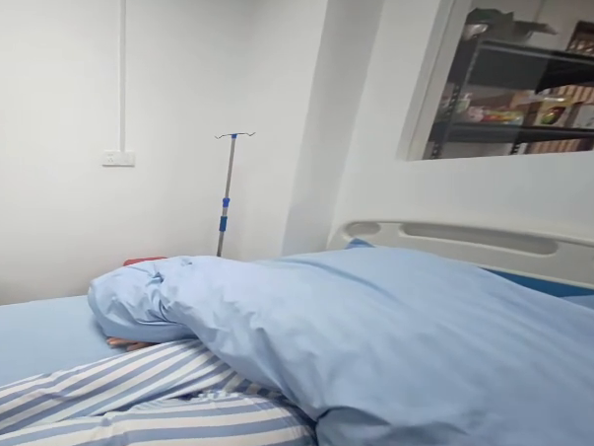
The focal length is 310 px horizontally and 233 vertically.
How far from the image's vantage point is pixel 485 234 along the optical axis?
5.840ft

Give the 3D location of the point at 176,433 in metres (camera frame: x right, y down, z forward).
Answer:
(-0.117, 0.341, 0.348)

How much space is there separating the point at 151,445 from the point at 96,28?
6.146 feet

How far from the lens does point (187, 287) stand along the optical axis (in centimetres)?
66.9

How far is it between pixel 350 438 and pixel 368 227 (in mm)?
1456

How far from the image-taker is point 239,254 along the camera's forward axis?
6.008ft

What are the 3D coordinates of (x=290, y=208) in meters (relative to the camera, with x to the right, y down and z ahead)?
(-0.023, -0.094, 1.766)

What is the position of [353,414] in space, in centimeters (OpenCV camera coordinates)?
(6.6, 30.8, 45.8)

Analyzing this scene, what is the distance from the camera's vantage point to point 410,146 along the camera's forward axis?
1812 mm

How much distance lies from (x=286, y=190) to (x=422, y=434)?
1.39m

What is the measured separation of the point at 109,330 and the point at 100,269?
87.7cm

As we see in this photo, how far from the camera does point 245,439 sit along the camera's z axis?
41.9 cm

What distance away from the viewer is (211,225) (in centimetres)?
174.6

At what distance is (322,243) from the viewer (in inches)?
77.55

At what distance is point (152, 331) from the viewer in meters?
0.71

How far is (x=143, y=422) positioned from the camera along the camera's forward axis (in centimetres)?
33.2
